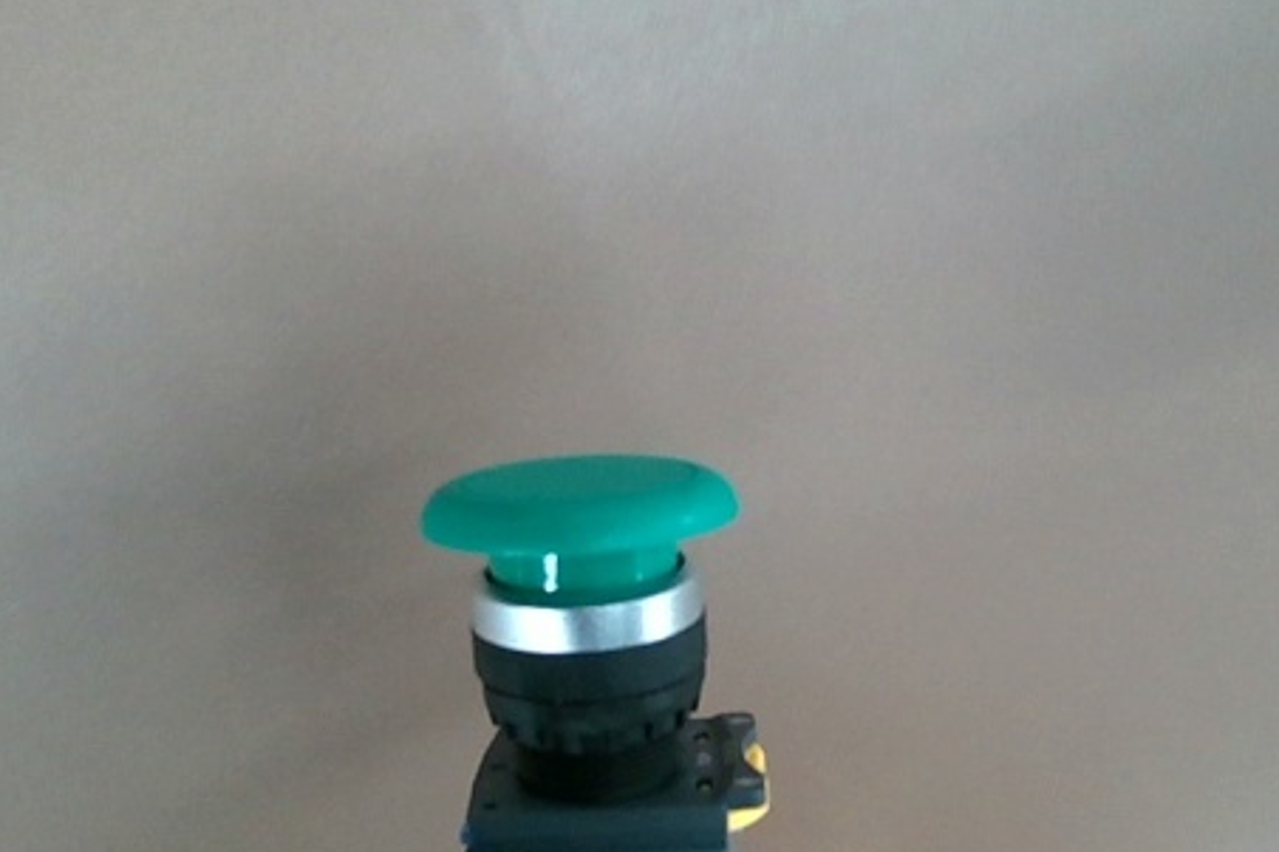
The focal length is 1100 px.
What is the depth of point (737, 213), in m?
0.301
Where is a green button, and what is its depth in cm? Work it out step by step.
Location: (573, 527)
Opposite edges: (423, 530), (711, 530)
Size in the image = 711 - 423 = 288 px
Physical size: about 3.6 cm
Depth = focal length * physical size / size in the image = 1100 * 3.6 / 288 = 13.8 cm
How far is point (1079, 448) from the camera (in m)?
0.337
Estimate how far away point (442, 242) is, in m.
0.296
